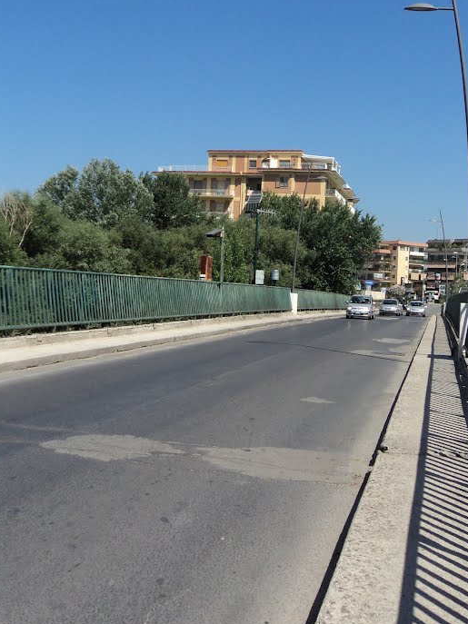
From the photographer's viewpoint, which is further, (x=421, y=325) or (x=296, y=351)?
(x=421, y=325)

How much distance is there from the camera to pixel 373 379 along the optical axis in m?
13.0

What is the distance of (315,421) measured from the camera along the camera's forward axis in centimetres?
855

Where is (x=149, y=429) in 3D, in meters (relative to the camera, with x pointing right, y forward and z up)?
(-0.90, 7.64, -1.25)

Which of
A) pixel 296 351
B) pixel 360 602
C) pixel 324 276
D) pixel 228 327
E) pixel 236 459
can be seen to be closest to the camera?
pixel 360 602

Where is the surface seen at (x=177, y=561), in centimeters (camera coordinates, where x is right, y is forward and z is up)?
(-32, 417, -144)

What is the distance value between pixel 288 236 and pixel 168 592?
6338 cm

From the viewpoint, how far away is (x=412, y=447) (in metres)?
7.07

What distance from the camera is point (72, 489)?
5414 millimetres

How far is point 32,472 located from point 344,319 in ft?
127

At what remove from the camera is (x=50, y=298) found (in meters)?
16.4

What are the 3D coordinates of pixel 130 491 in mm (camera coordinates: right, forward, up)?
(-779, 5421, -1353)

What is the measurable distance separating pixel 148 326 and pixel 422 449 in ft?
49.0

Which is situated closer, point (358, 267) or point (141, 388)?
point (141, 388)

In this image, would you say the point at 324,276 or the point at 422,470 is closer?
the point at 422,470

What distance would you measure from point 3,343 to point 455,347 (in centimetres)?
1073

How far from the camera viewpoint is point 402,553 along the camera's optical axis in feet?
14.0

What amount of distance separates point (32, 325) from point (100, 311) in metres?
3.30

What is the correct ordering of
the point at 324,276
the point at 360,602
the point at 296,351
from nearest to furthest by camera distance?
the point at 360,602, the point at 296,351, the point at 324,276

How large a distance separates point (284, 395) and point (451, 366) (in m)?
6.53

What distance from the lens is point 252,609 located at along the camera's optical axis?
3.66 metres

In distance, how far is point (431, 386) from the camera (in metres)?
11.7

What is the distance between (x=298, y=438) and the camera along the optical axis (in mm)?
7566
